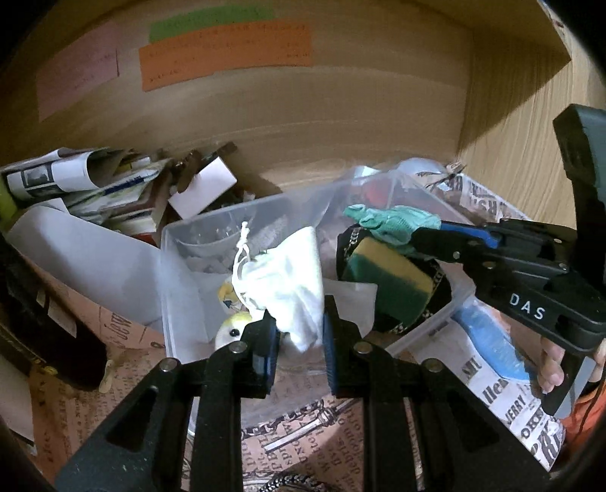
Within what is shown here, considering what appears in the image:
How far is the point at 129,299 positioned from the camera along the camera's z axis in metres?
0.158

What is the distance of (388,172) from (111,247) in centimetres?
29.3

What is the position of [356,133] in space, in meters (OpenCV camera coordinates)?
(0.079, -0.162, 0.307)

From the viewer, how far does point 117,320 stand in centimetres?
12.8

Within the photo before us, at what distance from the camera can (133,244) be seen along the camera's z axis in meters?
0.166

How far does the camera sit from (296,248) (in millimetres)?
123

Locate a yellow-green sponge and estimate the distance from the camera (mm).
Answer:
[390, 280], 150 mm

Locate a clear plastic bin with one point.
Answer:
(177, 242)

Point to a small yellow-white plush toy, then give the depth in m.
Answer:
[233, 329], 0.144 m

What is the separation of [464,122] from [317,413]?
509 millimetres

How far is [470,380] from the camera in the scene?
0.440ft

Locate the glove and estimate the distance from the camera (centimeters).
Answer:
[394, 223], 15.5 centimeters

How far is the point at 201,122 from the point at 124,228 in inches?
6.03

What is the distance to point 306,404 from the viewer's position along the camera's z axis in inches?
5.45

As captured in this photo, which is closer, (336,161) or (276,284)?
(276,284)

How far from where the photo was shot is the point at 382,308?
15.6 cm

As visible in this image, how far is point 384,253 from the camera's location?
0.509 ft

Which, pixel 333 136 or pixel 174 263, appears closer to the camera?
pixel 174 263

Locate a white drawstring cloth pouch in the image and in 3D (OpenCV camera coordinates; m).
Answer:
[281, 281], at (-0.010, 0.018, 0.111)

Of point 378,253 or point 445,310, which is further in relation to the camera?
point 378,253

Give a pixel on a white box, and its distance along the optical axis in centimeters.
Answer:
(202, 187), 21.6 centimeters

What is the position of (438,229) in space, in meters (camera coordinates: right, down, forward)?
(0.089, -0.010, 0.135)

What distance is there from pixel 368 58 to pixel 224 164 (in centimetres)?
24.1
